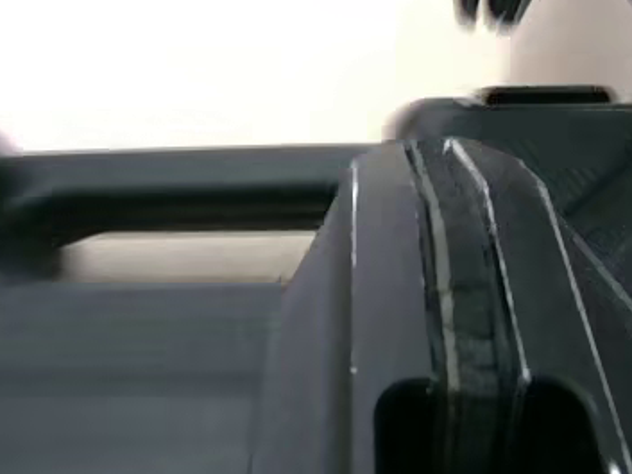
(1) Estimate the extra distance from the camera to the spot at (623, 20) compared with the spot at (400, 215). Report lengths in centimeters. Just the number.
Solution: 18.1
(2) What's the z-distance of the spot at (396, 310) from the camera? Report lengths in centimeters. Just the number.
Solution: 6.0
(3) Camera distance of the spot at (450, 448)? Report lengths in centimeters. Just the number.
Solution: 5.8
